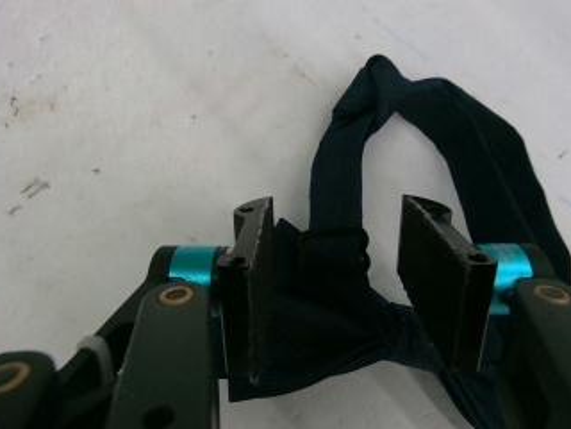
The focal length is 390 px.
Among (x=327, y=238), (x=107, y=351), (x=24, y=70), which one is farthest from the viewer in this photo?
(x=24, y=70)

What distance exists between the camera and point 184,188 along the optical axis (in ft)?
0.444

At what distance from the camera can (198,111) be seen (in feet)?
0.464

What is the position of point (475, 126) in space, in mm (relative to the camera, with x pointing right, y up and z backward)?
(64, 30, -127)

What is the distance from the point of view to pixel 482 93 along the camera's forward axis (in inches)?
5.64

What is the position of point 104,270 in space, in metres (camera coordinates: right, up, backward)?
(-0.060, -0.019, -0.130)

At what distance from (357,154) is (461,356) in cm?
5.9

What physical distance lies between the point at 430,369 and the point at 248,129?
0.096m

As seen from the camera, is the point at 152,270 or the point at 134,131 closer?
the point at 152,270

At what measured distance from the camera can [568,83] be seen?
144mm

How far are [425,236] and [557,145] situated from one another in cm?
9.2

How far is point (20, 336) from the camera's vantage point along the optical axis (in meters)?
0.125

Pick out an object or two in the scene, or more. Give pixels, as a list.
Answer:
- dark navy fabric bow tie [339,295]

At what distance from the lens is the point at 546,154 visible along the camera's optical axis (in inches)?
5.44

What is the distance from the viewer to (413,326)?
0.096 metres

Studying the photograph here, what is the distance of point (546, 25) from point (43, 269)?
0.676 feet

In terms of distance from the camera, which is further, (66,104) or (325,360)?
(66,104)

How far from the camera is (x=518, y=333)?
2.49 inches
